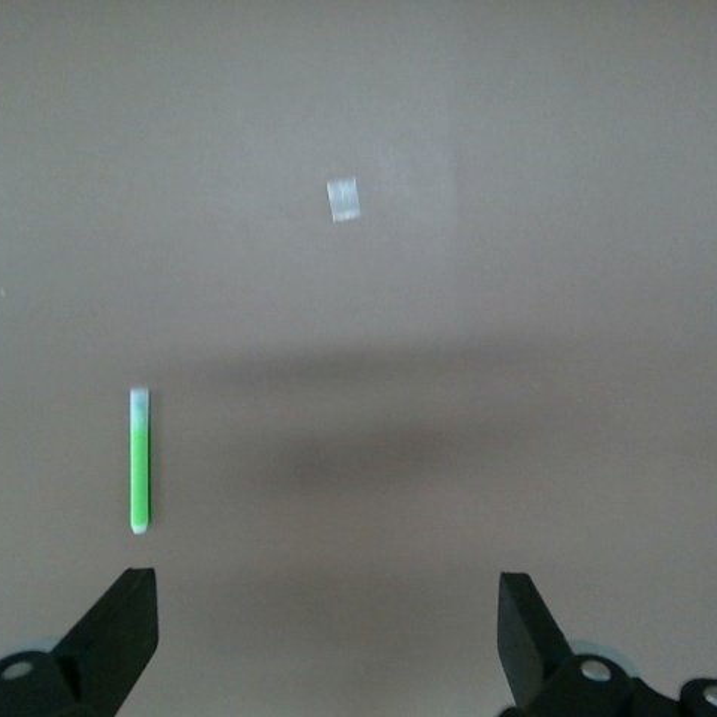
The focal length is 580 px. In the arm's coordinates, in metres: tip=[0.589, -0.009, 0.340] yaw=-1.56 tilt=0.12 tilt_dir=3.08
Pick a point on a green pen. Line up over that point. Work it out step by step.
Green pen: at (138, 395)
Going straight down, the gripper lands at: (357, 352)
Offset right in the picture ≈ -0.194 m
Offset up in the picture ≈ -0.033 m
Picture right, in the arm's axes = (cos(yaw), sin(yaw)) = (cos(-1.56), sin(-1.56)) = (0.011, -1.000)
Picture up, in the arm's axes = (-sin(yaw), cos(yaw)) = (1.000, 0.011)
Move = offset right × picture right + offset up × picture up = -0.194 × (0.011, -1.000) + (-0.033) × (1.000, 0.011) = (-0.035, 0.194) m
New position = tip + move = (0.589, -0.009) + (-0.035, 0.194) = (0.554, 0.185) m
Distance to move = √((-0.035)² + 0.194²) = 0.197 m
Lined up to begin with (within 0.02 m)? 0.197 ≥ 0.02, so no
